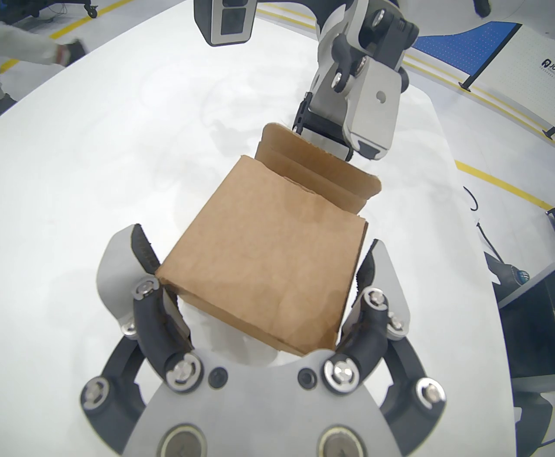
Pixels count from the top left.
Comparing the point at column 362, row 182 with the point at column 444, row 117, the nearer to the camera is the point at column 362, row 182.
The point at column 412, row 148 is at a depth of 32.8 centimeters.
The camera sees the point at column 345, row 265 at a depth of 11.6 centimeters.
Between the point at column 284, row 301 and the point at column 118, row 169, the one lying at greater depth is the point at column 118, row 169.
The point at column 256, row 30 appears at a camera distance of 40.0 centimeters.
